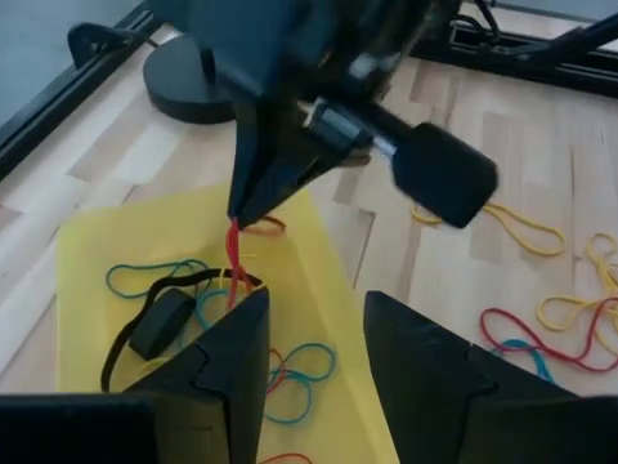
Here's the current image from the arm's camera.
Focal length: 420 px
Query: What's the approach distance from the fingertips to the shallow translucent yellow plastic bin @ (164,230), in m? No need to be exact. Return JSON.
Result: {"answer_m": 0.23}
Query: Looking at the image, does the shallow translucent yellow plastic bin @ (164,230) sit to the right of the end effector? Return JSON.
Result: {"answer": false}
